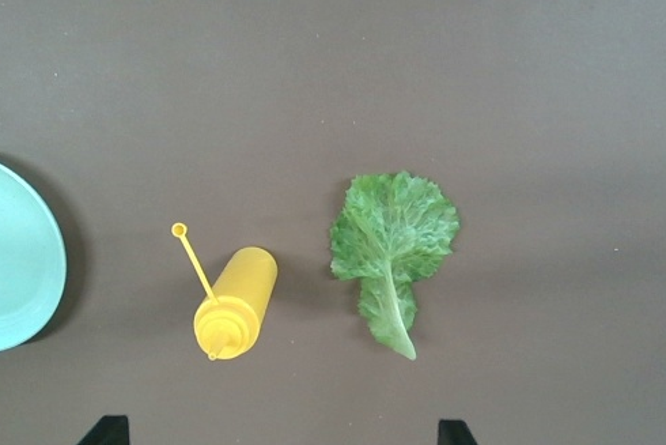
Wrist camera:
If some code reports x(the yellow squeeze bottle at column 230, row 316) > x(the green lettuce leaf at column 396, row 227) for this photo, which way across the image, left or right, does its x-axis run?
left

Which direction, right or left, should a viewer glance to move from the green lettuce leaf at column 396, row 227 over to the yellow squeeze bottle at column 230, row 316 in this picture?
left

